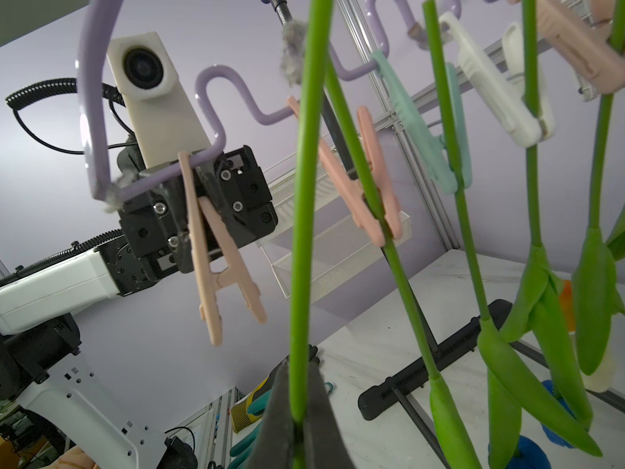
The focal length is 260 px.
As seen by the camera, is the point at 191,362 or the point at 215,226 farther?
the point at 191,362

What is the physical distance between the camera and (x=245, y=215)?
7.32 inches

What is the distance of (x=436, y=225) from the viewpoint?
2.617 feet

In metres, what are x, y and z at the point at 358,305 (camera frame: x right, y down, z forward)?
(0.130, 0.189, 0.771)

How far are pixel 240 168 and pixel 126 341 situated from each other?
664 millimetres

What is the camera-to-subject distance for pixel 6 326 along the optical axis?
28.7cm

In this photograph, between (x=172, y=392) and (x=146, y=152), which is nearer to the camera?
(x=146, y=152)

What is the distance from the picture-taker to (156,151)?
0.17 metres

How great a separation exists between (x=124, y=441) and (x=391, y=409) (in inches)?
15.84

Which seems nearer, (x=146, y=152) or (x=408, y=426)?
(x=146, y=152)

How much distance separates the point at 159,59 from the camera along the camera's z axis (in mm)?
156

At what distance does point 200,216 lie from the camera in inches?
4.31

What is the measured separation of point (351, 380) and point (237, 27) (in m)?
0.79

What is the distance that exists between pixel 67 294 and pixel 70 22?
0.62m

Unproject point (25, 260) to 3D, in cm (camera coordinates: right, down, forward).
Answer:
(-66.0, 5.6, 56.1)

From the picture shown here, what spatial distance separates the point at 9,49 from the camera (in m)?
0.51

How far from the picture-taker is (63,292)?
0.28m
